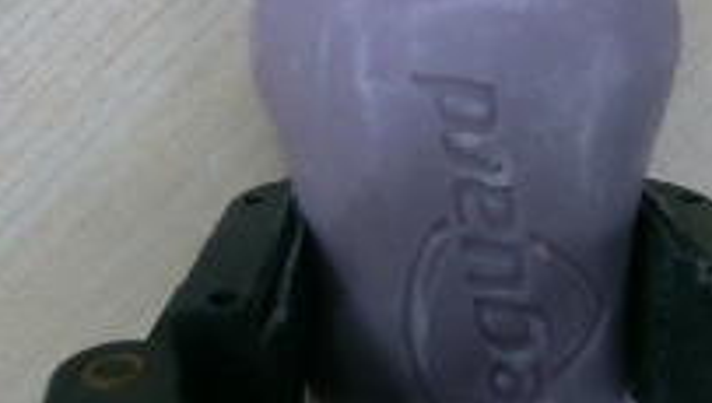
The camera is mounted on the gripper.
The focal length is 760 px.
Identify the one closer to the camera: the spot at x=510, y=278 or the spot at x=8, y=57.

the spot at x=510, y=278

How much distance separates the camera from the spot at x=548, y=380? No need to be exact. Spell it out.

three inches

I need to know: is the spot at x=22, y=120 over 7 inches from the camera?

no

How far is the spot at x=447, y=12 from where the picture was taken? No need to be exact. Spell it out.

three inches

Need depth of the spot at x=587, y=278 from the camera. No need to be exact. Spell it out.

three inches

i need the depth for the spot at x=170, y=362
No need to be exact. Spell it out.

three inches

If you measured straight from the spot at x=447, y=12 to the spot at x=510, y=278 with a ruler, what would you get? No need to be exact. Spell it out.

one inch

